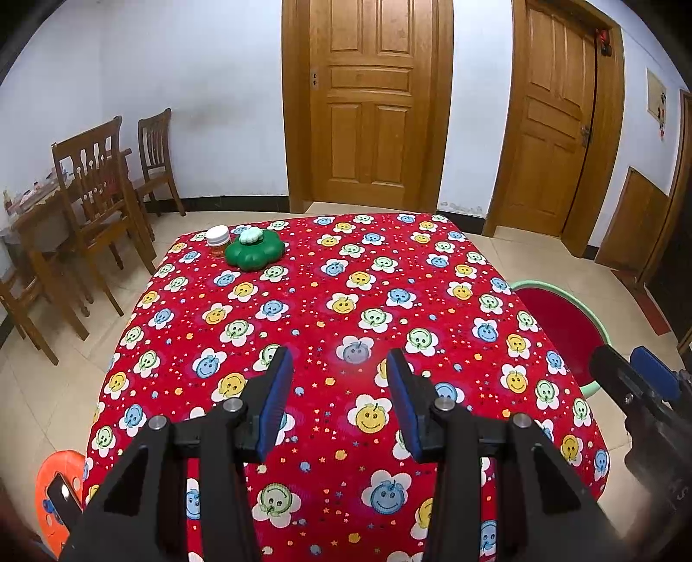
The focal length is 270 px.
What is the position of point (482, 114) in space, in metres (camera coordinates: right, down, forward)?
(0.788, -0.972, 1.126)

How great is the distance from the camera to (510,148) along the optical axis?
121.2cm

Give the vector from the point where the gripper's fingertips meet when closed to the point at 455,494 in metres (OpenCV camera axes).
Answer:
(0.026, 0.012, -0.088)

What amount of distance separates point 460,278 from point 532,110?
1786 millimetres

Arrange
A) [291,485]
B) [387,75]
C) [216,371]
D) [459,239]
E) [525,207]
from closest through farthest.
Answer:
1. [291,485]
2. [216,371]
3. [459,239]
4. [387,75]
5. [525,207]

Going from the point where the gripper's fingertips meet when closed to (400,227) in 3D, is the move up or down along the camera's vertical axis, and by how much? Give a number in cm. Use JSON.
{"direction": "up", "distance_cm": 14.3}

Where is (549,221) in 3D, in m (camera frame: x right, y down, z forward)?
(1.674, -0.520, 1.633)

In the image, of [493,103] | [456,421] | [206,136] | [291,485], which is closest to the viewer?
[456,421]

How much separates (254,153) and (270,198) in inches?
13.58

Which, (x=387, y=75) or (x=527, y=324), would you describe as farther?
(x=387, y=75)

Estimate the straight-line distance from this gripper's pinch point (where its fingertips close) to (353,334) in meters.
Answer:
0.155

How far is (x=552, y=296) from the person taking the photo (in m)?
0.395

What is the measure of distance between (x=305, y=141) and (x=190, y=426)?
1.840 metres

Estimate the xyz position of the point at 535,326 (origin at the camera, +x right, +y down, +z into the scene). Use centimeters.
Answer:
(25.5, 5.3, 28.3)

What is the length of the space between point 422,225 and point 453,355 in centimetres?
29.9

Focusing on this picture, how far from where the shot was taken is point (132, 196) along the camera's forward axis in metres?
1.064

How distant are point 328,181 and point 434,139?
2.663 ft

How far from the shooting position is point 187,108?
4.375 ft

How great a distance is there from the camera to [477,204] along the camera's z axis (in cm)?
149.8

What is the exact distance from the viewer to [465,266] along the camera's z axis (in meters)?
0.381

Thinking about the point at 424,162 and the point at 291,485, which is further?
the point at 424,162

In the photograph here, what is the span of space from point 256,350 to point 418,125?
1.687 meters

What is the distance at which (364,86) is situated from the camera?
133.2cm

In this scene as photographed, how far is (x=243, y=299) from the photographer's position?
32.9 centimetres

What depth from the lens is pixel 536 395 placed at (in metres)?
0.208

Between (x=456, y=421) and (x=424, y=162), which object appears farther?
(x=424, y=162)

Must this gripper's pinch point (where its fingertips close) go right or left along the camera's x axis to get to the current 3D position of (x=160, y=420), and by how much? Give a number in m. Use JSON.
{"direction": "left", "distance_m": 0.057}
